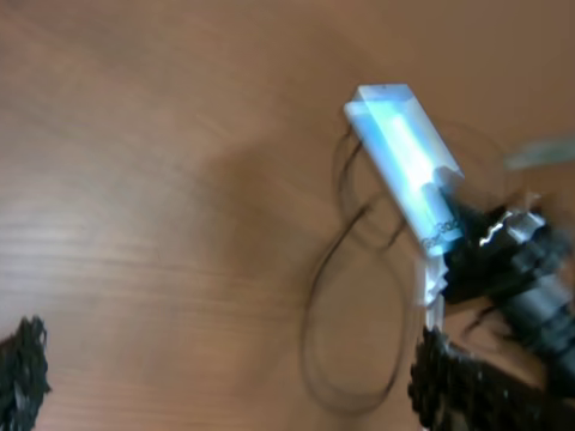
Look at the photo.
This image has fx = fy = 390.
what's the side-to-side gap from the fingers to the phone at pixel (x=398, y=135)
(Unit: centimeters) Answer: right 14.7
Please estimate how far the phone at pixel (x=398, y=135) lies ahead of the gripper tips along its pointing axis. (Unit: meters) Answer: 0.276
